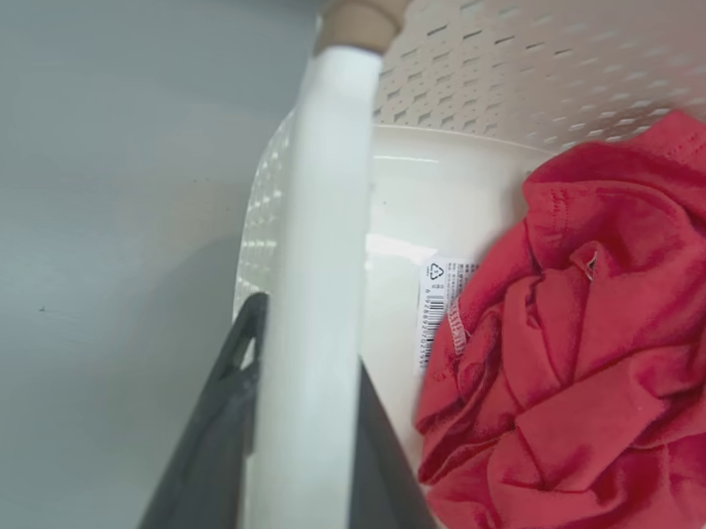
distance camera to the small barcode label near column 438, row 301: 9.1in
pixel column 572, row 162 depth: 8.8in
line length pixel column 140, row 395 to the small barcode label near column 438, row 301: 8.3in
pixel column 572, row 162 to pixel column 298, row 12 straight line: 10.9in
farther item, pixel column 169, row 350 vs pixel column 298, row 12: pixel column 298, row 12
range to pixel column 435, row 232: 9.3in
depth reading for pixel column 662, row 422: 7.2in
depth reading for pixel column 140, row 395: 12.2in
